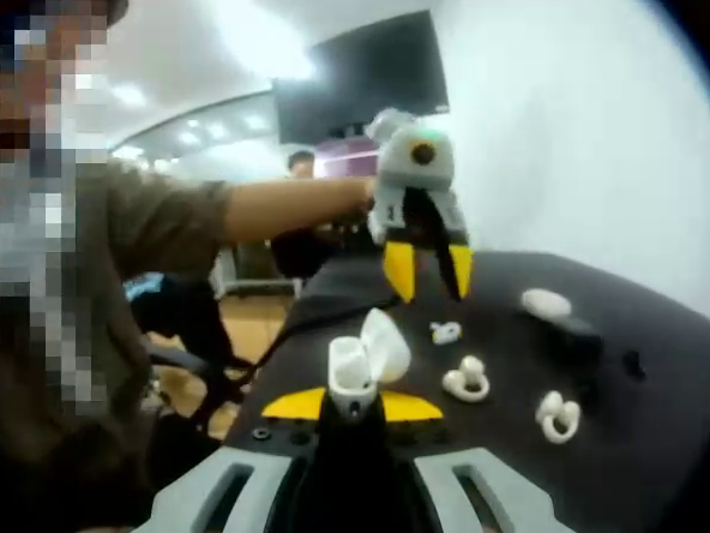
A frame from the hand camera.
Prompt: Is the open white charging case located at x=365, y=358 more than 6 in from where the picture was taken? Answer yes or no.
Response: no

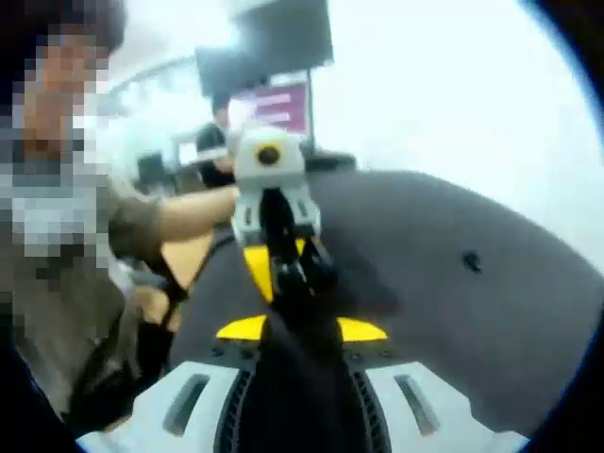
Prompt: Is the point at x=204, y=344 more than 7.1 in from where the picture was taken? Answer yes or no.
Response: no

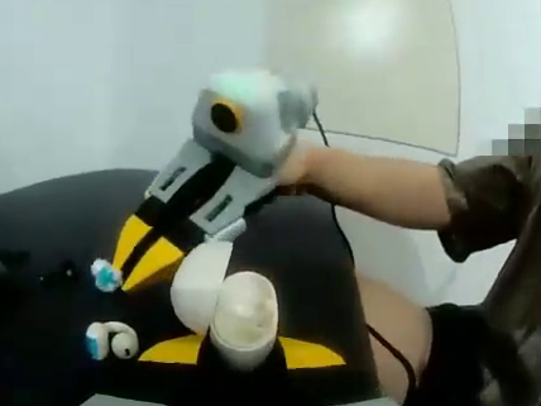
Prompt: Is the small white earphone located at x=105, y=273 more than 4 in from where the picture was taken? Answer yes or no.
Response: yes

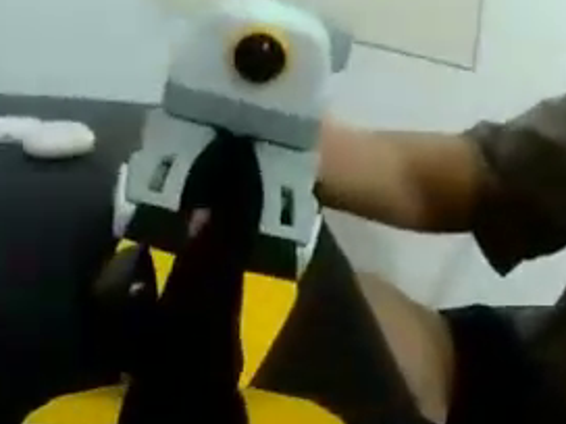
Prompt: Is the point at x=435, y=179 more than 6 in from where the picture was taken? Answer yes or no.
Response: yes

